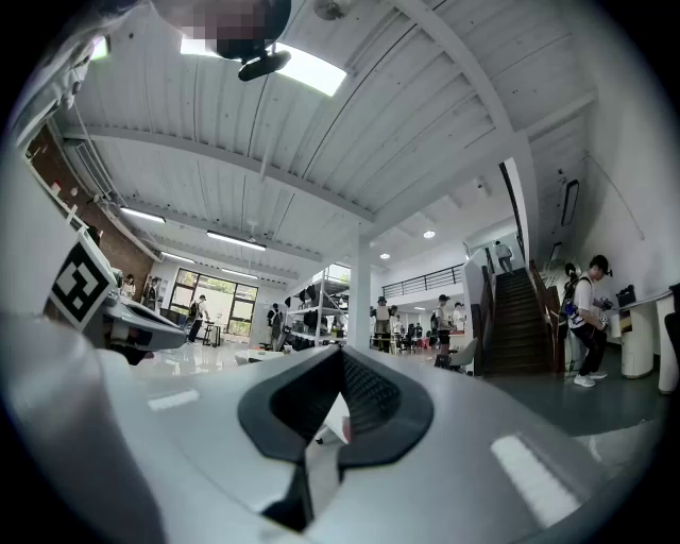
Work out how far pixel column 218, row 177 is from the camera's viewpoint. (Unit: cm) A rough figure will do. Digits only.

174

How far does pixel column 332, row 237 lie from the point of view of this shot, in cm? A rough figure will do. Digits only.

314

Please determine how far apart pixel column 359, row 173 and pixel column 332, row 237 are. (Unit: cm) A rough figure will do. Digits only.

156

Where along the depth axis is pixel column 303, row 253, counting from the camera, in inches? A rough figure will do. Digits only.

144

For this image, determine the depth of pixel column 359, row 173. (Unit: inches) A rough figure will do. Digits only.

68

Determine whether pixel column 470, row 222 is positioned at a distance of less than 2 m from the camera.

No

